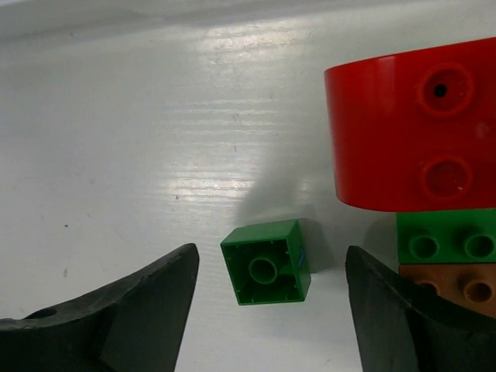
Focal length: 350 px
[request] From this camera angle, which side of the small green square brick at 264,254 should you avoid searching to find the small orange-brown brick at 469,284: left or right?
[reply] left
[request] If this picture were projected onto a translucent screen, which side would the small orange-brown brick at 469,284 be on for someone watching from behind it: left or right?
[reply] left
